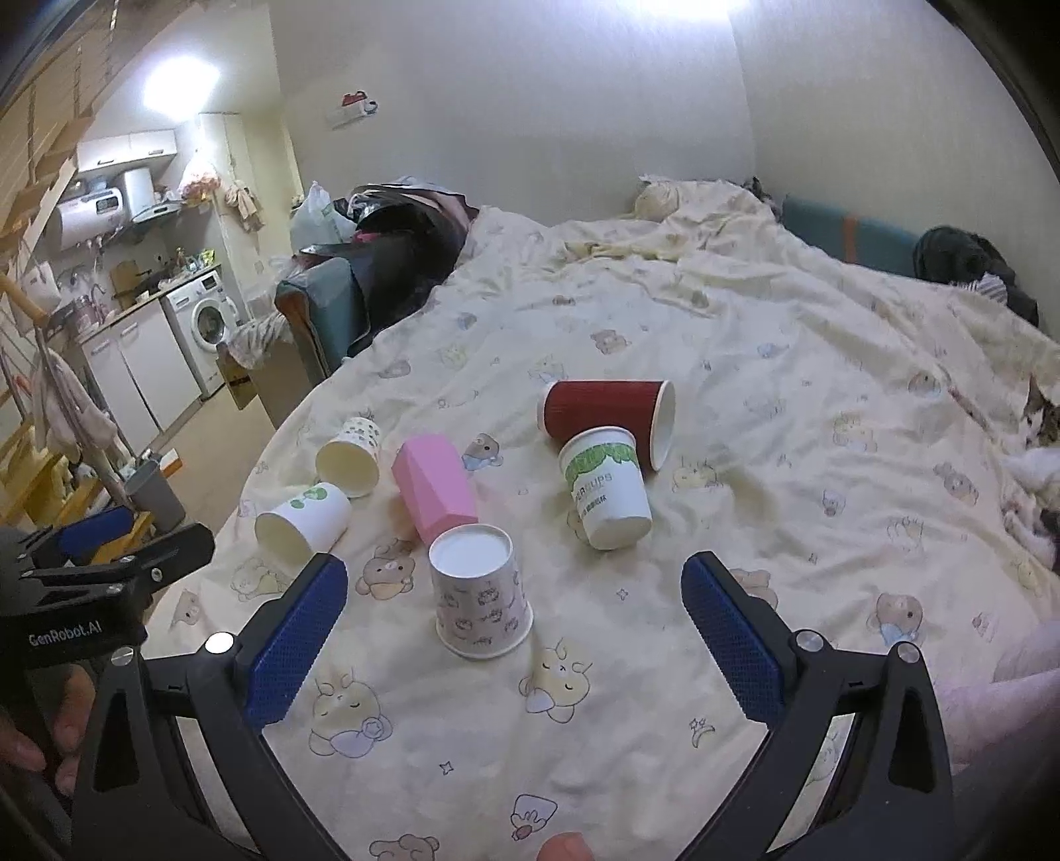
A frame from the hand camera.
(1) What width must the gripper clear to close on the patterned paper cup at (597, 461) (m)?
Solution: About 0.057 m.
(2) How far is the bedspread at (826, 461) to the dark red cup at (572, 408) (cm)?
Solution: About 27.3 cm.
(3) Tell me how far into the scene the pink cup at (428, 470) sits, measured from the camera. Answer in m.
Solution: About 0.349 m.
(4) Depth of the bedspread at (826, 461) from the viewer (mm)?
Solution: About 322 mm.
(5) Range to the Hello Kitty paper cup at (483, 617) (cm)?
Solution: About 23.7 cm.
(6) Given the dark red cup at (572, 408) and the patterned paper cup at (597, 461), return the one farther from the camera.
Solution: The dark red cup.
